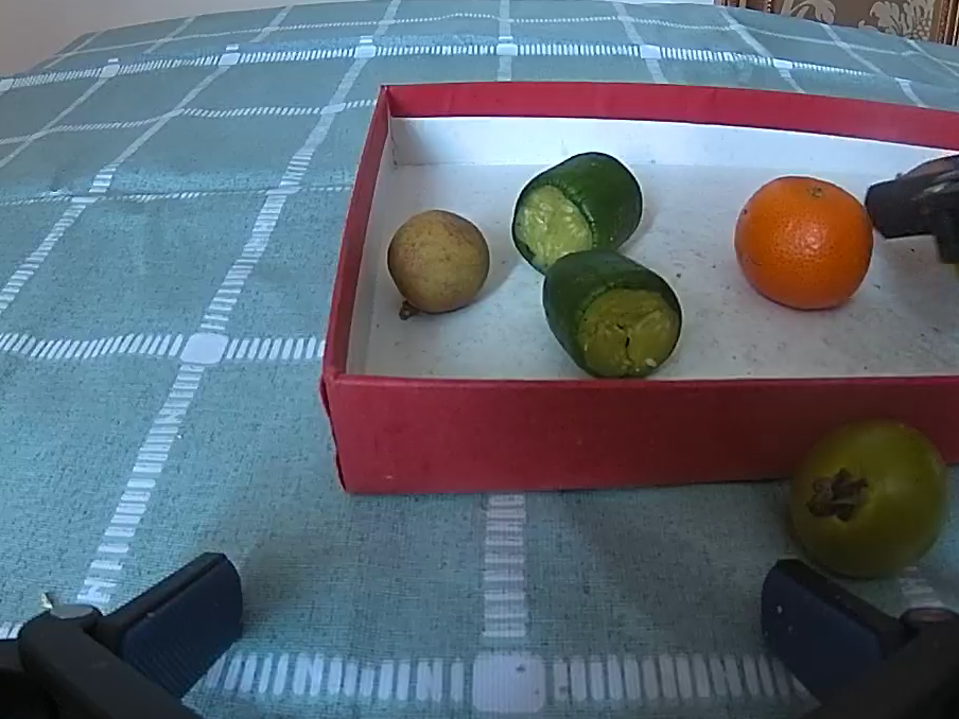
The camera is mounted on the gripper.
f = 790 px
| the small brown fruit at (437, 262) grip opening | 28 mm |
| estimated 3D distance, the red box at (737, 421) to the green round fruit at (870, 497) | 32 mm |
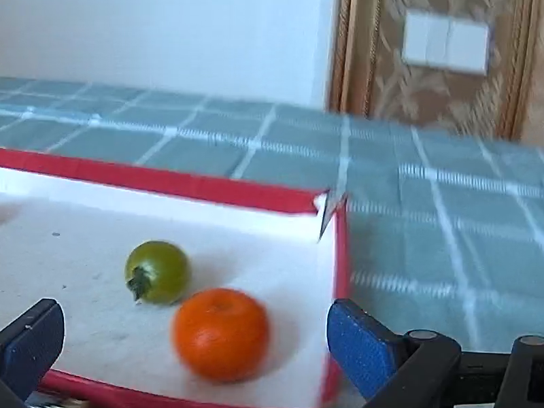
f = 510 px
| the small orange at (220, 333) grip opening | 42 mm |
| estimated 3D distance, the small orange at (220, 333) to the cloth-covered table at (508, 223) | 301 mm |
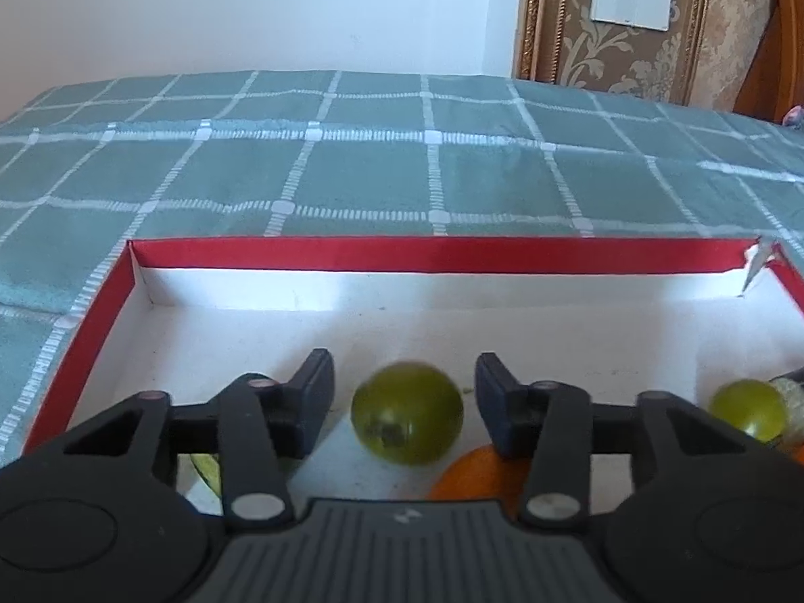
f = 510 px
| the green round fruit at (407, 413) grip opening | 35 mm |
